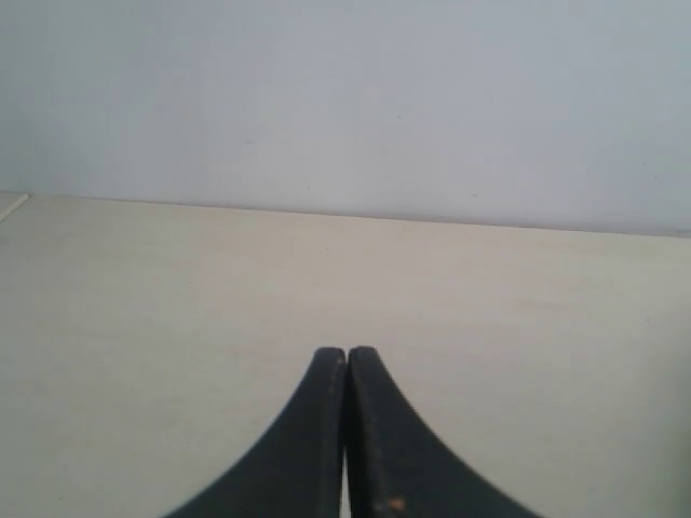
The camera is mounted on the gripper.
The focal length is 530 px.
Which sits in front relative to the camera, the point at (x=595, y=169) or the point at (x=447, y=486)?
A. the point at (x=447, y=486)
B. the point at (x=595, y=169)
A
Give me the depth of the table @ (x=324, y=270).
A. 493 millimeters
B. 708 millimeters
C. 1463 millimeters
D. 1018 millimeters
B
If you measured from the camera, how much farther would the point at (x=564, y=183) be than the point at (x=167, y=493)?
A. 238 millimeters
B. 378 millimeters
C. 150 millimeters
D. 94 millimeters
C
